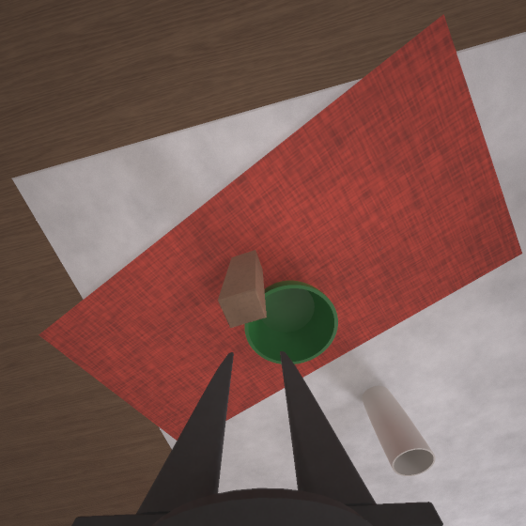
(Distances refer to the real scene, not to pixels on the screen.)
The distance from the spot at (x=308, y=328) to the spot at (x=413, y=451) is 7.1 inches.
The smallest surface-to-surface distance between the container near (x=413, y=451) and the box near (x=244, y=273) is 8.5 inches.
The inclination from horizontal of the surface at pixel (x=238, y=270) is 90°.
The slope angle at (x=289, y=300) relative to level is 0°.
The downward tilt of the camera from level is 71°.
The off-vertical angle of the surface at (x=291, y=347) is 19°.
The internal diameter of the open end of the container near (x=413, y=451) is 1.6 inches.
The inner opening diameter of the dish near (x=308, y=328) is 3.2 inches.
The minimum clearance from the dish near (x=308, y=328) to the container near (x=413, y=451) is 4.7 inches.
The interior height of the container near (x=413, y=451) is 2.6 inches.
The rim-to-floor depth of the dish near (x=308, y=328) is 1.3 inches.
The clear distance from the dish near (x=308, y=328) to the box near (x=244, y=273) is 0.3 inches.
